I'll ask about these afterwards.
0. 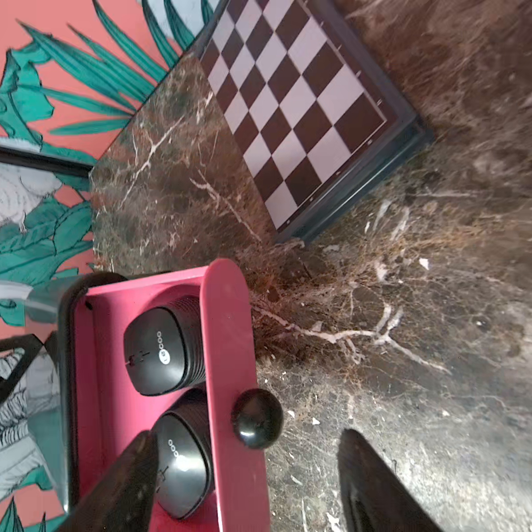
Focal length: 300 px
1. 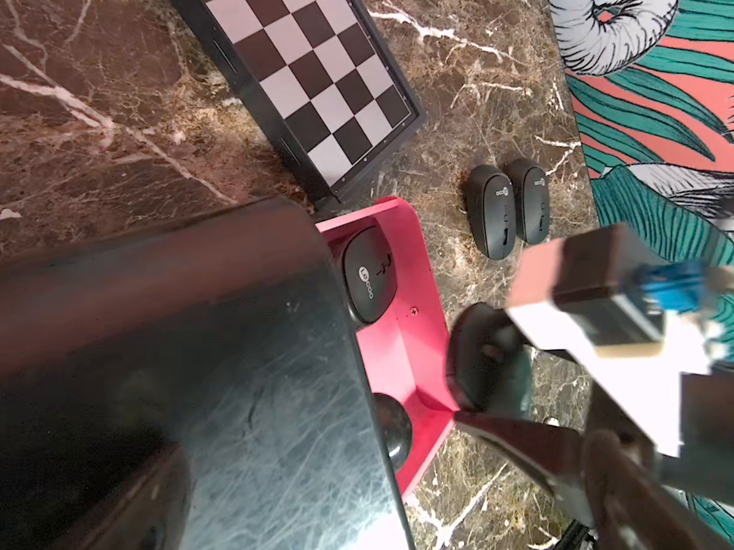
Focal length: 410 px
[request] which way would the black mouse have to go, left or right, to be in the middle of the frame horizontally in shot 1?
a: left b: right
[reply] a: left
